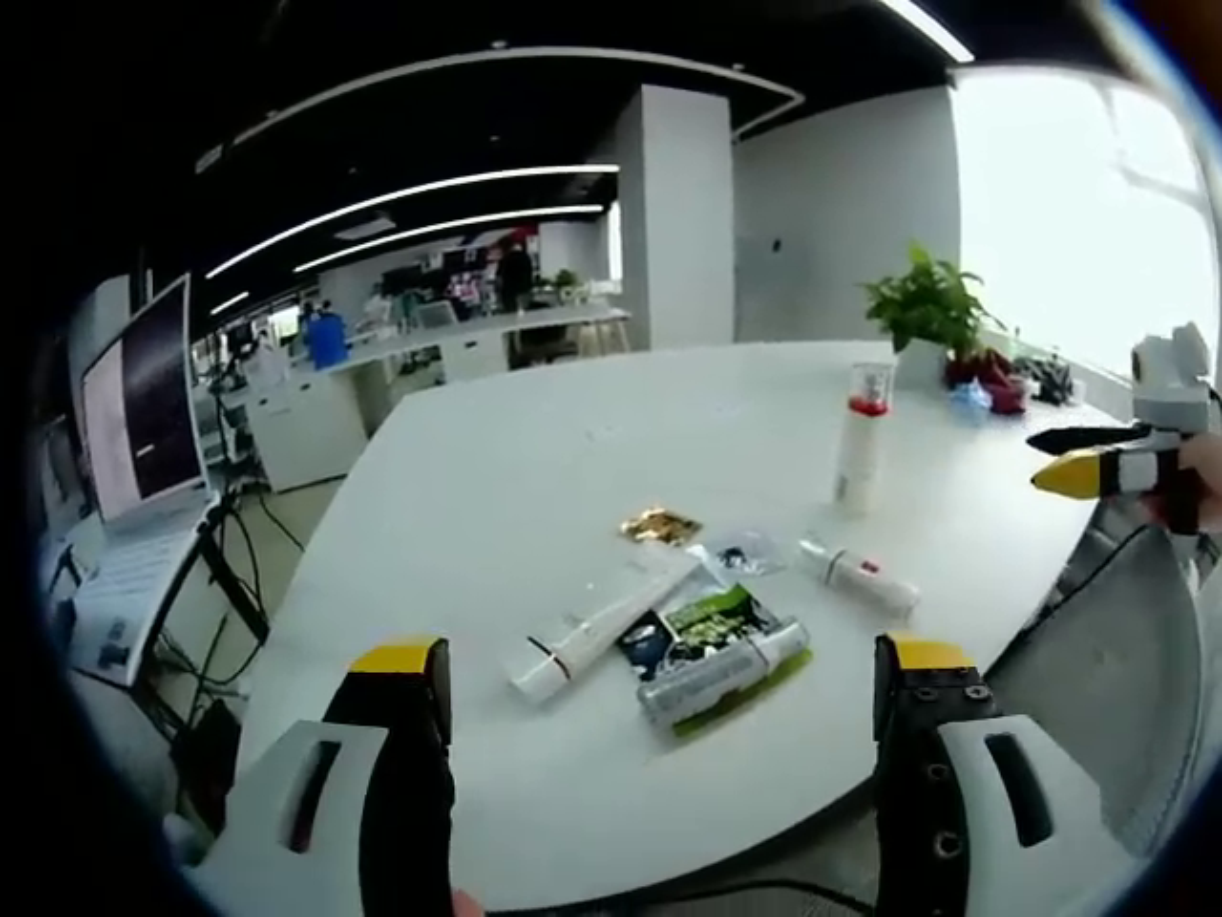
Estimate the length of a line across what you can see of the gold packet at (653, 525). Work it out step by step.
Physical size: about 8.2 cm
Endpoints: (623, 522), (699, 530)
Size in pixels = sqrt((699 - 623)^2 + (530 - 522)^2) = 76 px
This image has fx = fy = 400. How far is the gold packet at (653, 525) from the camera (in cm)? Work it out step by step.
Depth = focal length * physical size / size in pixels = 400 * 8.2 / 76 = 43.2 cm
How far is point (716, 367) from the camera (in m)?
1.042
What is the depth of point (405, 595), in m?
0.329
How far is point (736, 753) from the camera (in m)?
0.202
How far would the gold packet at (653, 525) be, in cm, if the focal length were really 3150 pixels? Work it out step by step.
Depth = focal length * physical size / size in pixels = 3150 * 8.2 / 76 = 339.9 cm
